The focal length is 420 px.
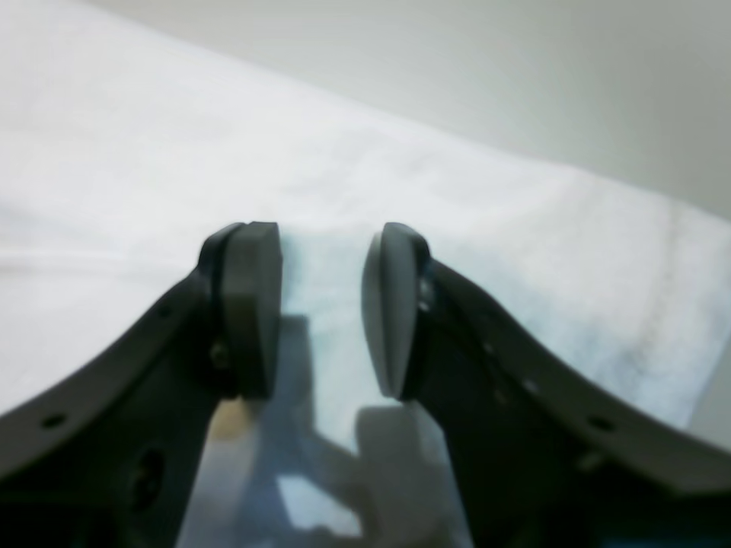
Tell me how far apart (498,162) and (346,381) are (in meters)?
0.09

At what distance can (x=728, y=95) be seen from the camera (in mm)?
135

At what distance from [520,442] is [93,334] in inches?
4.78

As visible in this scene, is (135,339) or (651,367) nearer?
(135,339)

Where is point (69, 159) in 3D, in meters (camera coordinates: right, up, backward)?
(-0.094, 0.036, -0.128)

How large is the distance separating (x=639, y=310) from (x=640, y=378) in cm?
2.1

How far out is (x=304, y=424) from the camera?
0.407 ft

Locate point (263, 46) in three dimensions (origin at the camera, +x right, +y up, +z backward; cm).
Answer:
(-3.4, 7.5, -13.5)

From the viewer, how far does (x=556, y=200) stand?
134 millimetres

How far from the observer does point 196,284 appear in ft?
0.28

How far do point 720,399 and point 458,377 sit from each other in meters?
0.11

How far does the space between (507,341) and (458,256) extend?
2.46 inches

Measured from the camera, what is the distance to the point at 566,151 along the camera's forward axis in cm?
13.8

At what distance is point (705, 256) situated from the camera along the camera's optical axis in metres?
0.14

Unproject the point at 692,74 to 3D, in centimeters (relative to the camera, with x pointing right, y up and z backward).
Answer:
(10.4, 6.4, -13.6)

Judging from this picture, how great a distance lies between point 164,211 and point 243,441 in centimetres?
7.5

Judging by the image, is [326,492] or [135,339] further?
[326,492]

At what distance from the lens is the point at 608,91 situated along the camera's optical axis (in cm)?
13.9

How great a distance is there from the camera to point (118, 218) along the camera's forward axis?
0.418 ft

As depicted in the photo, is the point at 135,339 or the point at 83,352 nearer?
the point at 135,339

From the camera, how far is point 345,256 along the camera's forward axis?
12.9 cm
